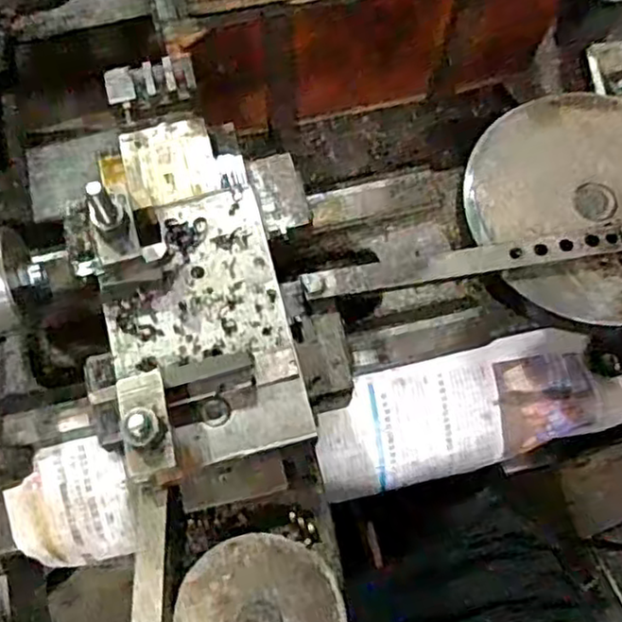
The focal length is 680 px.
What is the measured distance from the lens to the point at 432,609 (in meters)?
0.560

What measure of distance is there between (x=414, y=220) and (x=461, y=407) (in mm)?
163

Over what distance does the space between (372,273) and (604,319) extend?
0.538 feet

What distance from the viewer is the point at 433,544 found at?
1.924 ft

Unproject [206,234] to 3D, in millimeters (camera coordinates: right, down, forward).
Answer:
(-71, -49, 445)

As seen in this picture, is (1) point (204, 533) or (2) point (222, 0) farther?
(2) point (222, 0)

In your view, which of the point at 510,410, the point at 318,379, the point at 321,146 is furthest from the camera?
the point at 321,146

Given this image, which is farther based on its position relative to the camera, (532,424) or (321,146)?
(321,146)

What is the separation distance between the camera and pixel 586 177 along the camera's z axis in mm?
529

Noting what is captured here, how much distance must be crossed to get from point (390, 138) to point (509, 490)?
0.359 m

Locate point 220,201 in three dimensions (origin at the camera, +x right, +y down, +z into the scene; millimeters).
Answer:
(-63, -72, 455)

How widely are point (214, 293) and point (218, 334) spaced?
2.7cm

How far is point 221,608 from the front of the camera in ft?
1.285

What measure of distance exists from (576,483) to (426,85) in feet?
2.786

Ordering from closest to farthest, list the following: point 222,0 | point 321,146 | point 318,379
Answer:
point 318,379, point 222,0, point 321,146

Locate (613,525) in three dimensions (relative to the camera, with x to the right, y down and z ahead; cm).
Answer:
(51.6, 37.3, 121.0)

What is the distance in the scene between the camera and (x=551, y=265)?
19.77 inches

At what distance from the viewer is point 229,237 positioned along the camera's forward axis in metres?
0.446

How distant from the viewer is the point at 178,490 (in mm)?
430

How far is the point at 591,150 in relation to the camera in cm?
53.7

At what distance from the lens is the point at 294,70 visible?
61.4cm

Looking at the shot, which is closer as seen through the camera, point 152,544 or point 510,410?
point 152,544

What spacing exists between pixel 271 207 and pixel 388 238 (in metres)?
0.101
